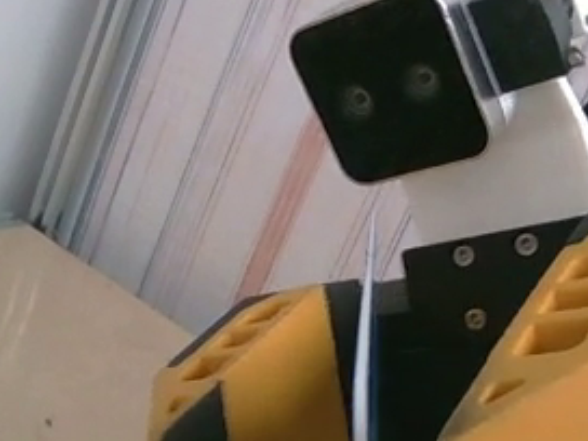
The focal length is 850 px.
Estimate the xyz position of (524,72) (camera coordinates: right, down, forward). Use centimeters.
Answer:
(5.0, -3.2, 18.1)

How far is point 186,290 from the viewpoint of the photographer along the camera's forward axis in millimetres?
907

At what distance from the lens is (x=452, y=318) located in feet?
0.640

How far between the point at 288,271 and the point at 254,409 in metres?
0.679

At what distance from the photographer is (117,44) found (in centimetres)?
90.9

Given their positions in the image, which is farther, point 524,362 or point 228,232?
point 228,232

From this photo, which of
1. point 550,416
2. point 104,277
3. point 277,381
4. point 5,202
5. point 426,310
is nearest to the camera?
point 550,416

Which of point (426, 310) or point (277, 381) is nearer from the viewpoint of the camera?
point (277, 381)

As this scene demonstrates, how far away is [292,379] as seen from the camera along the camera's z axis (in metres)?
0.180

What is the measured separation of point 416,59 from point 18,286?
0.662 meters

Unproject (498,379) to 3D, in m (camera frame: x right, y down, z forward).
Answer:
(0.029, 0.023, 0.118)

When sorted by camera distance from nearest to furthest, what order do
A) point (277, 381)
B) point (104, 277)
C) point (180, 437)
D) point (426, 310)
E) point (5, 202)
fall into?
point (180, 437) < point (277, 381) < point (426, 310) < point (104, 277) < point (5, 202)

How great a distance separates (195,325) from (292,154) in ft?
0.709

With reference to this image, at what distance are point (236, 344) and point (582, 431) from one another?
0.093 meters

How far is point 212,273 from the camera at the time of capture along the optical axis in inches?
35.02

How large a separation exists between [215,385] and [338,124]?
0.241 feet

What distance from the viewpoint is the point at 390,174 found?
0.202 metres

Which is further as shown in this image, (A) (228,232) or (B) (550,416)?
(A) (228,232)

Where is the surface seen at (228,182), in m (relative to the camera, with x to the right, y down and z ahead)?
(-0.066, -0.038, 0.872)

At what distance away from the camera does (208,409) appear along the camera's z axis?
159mm

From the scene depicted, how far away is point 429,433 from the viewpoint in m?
0.199

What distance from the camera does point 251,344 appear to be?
0.575 ft

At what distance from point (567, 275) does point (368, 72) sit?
0.073m
